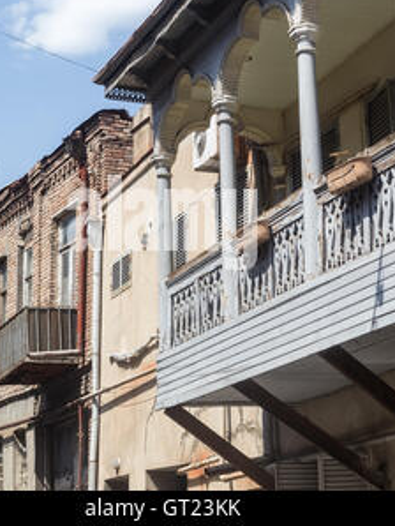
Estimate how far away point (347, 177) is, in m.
8.898
